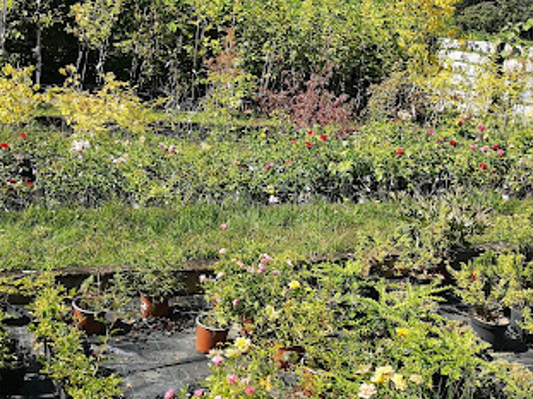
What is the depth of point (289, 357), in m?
3.240
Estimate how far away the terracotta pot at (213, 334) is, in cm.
358.4
